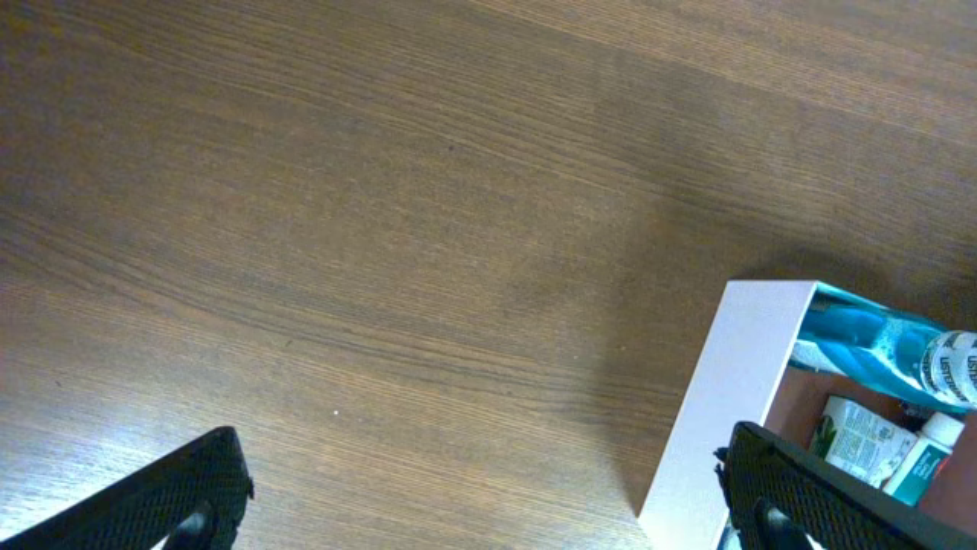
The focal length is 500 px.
the box at (744, 387) along-axis offset from fingertips = 7 inches
hand lateral shift for the box at (744, 387) = Right: 6 inches
